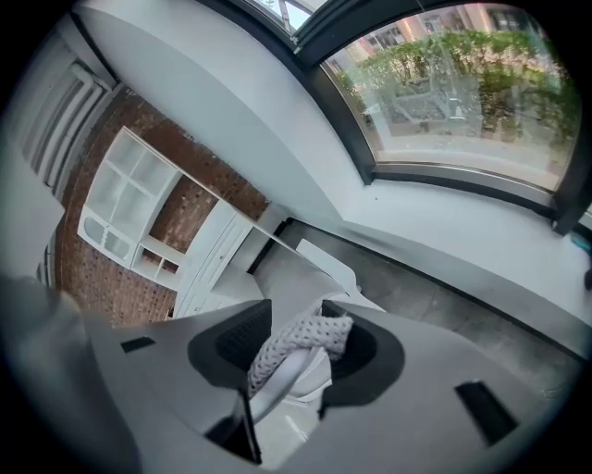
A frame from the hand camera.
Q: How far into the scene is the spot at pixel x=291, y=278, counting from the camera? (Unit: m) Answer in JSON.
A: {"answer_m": 1.248}
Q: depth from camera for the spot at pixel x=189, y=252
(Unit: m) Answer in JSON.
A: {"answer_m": 1.191}
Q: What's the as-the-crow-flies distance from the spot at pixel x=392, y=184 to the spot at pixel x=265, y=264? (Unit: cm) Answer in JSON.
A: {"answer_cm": 147.0}
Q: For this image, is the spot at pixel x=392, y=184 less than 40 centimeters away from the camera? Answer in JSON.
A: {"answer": false}
